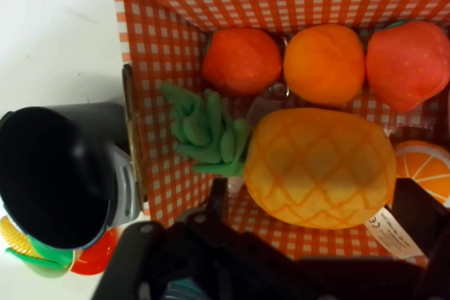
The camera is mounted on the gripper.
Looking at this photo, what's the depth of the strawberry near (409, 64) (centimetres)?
About 18.3 cm from the camera.
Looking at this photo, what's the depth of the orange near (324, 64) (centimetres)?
About 19.5 cm from the camera.
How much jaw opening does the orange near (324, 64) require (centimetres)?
Best guess: 5.3 cm.
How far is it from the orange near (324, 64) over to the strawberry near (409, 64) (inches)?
They're about 1.9 in apart.
